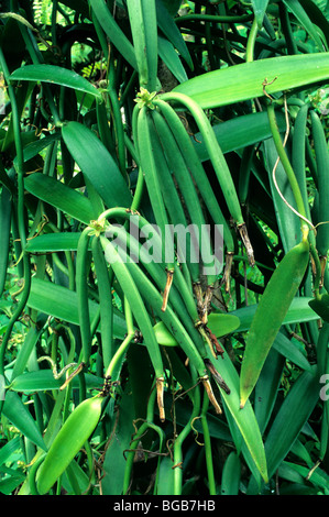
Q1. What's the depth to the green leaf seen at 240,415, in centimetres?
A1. About 77.9 centimetres.

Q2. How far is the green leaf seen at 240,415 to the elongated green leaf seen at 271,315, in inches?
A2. About 4.7 inches.

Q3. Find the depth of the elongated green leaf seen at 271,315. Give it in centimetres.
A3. About 73.1 centimetres.

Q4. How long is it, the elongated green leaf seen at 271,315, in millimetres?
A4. About 171 millimetres.

